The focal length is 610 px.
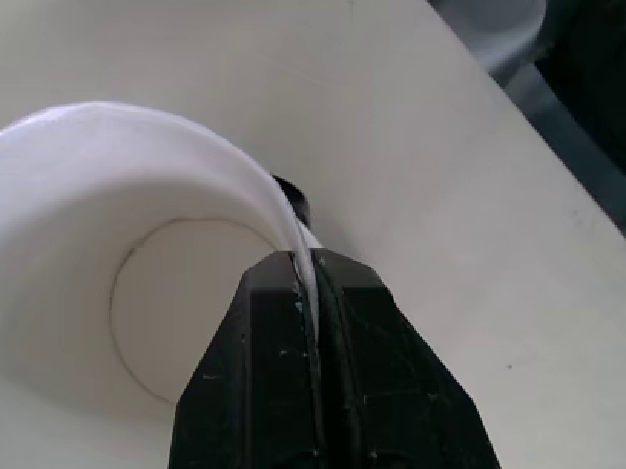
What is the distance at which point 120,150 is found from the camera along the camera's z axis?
0.320 ft

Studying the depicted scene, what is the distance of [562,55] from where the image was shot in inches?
20.04

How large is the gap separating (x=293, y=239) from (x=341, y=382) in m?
0.029

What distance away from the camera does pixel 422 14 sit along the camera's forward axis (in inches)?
12.74

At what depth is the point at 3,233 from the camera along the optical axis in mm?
98

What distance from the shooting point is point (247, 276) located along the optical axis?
0.081 meters

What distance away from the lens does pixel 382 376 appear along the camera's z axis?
2.62 inches

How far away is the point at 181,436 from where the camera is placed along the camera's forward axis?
0.060 metres

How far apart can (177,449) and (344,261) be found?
0.123 feet

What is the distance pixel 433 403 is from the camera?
0.213 ft

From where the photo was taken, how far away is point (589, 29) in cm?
48.7

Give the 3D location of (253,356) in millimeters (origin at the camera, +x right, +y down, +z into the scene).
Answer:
(-7, 13, 67)

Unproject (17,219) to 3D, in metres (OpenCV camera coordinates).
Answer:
(-0.051, -0.003, 0.099)

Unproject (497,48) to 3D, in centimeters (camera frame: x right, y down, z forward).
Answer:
(14.2, -14.5, 48.4)
